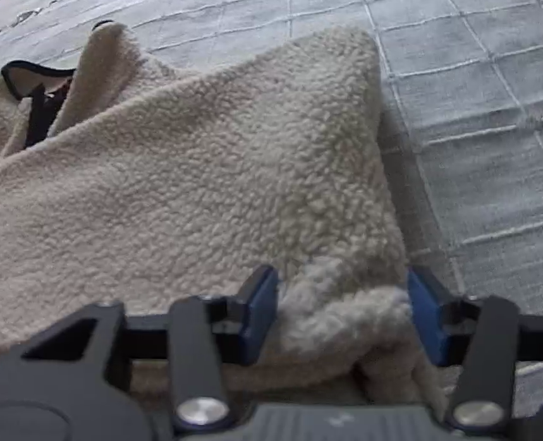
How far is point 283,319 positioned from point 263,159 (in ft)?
0.259

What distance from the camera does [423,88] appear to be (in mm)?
277

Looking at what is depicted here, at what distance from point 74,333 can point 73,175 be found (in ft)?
0.664

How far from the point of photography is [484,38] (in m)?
0.292

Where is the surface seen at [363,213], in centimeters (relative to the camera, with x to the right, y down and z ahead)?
(3.4, -0.2, 17.1)

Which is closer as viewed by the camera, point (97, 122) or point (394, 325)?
point (394, 325)

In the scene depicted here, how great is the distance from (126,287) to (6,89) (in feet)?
1.007

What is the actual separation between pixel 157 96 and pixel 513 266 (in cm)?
21.9

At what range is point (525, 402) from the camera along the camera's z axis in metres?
0.145

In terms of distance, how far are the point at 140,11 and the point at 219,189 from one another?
39.0cm

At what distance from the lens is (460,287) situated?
0.188 m

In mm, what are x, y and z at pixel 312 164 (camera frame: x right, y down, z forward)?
(16, -22, 187)

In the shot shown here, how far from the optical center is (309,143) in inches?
7.66

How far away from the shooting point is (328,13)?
380mm

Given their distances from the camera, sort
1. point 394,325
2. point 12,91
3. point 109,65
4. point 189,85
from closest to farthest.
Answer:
point 394,325
point 189,85
point 109,65
point 12,91

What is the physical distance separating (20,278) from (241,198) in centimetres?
12.9

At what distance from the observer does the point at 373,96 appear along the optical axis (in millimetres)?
220

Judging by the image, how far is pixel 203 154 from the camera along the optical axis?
239 mm

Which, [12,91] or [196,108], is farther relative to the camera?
[12,91]

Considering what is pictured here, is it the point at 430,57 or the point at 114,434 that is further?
the point at 430,57

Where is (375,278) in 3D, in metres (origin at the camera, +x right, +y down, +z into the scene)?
(0.034, 0.020, 0.155)

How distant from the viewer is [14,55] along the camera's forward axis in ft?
1.843

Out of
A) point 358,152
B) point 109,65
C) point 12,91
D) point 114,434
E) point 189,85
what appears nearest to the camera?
point 114,434
